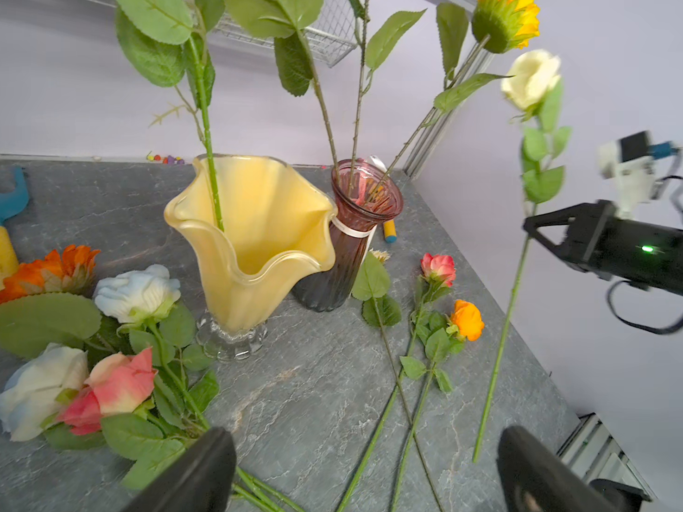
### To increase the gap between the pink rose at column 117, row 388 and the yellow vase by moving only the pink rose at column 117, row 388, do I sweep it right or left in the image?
left

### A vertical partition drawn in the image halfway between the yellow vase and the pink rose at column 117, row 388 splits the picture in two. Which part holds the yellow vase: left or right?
right

